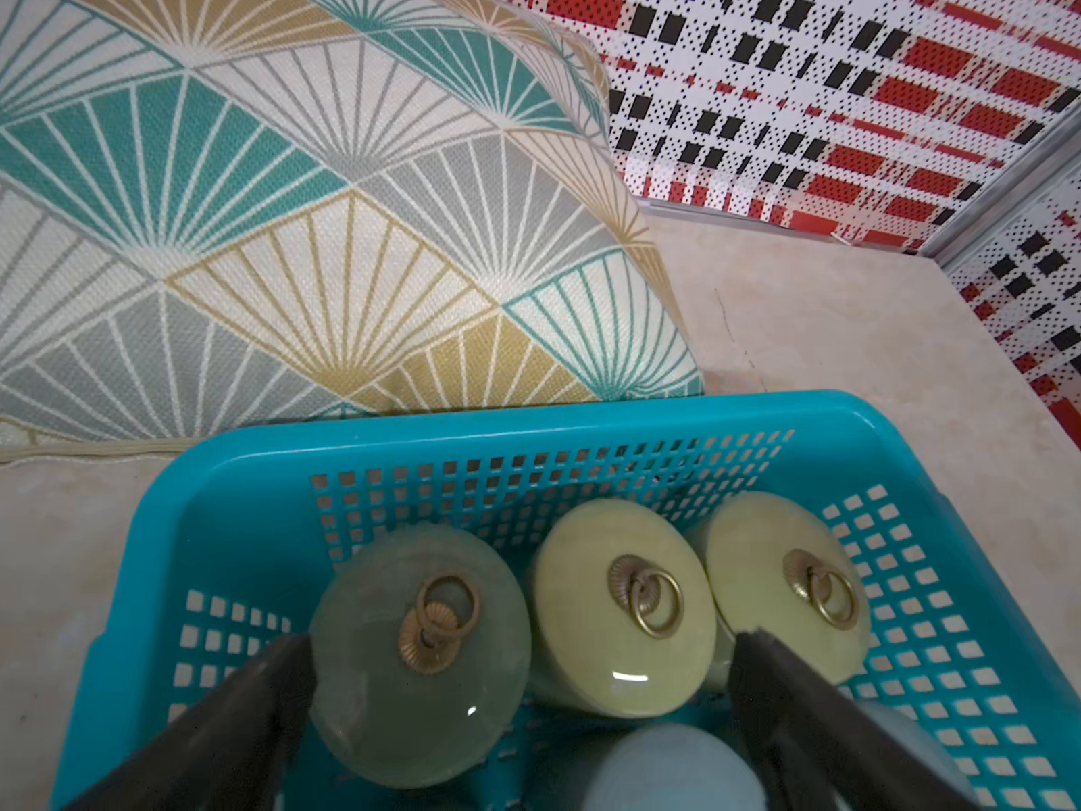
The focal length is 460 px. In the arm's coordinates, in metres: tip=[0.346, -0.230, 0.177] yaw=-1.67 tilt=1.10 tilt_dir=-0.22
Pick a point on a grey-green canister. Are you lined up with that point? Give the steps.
Grey-green canister: at (418, 652)
Going straight down, the gripper lands at: (468, 691)
Error right in the picture ≈ -0.018 m
Error up in the picture ≈ 0.009 m
Picture right, in the arm's axes = (cos(yaw), sin(yaw)) = (cos(-1.67), sin(-1.67)) = (-0.099, -0.995)
Picture up, in the arm's axes = (-sin(yaw), cos(yaw)) = (0.995, -0.099)
Move = error right × picture right + error up × picture up = -0.018 × (-0.099, -0.995) + 0.009 × (0.995, -0.099) = (0.011, 0.017) m
New position = tip + move = (0.346, -0.230) + (0.011, 0.017) = (0.357, -0.213) m
Distance to move = √(0.011² + 0.017²) = 0.02025 m
Lined up (within 0.02 m)? 0.02025 ≥ 0.02, so no
